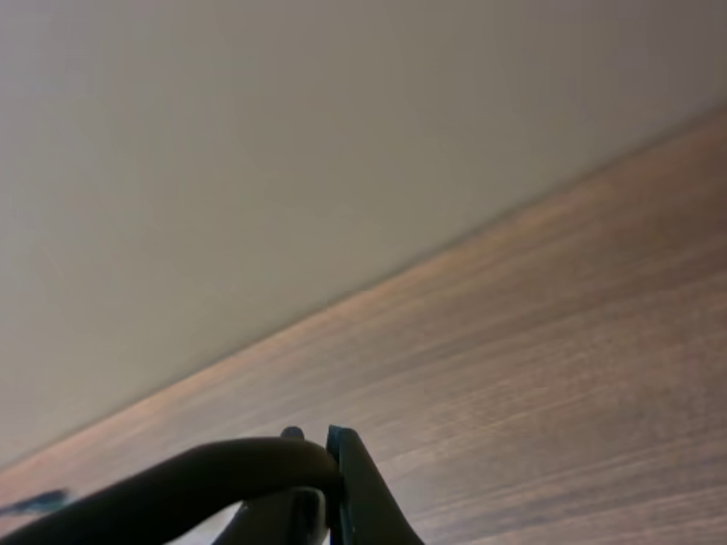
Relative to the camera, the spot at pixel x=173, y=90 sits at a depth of 310mm.
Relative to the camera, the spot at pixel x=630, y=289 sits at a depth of 351mm.
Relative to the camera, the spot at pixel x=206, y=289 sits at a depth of 449mm.
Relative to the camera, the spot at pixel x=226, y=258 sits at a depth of 425mm.
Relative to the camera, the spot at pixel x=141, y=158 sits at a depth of 340mm.
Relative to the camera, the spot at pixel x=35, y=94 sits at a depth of 294mm.
